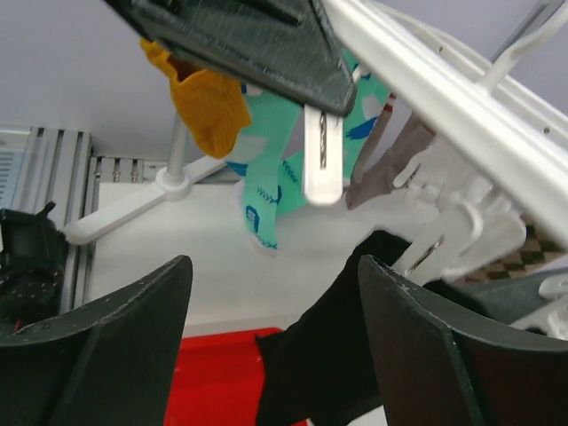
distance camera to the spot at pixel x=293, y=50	0.13 metres
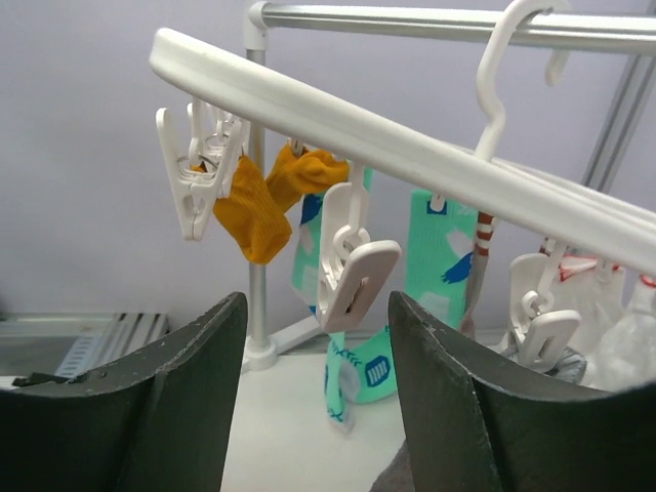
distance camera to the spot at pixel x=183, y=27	0.50 metres
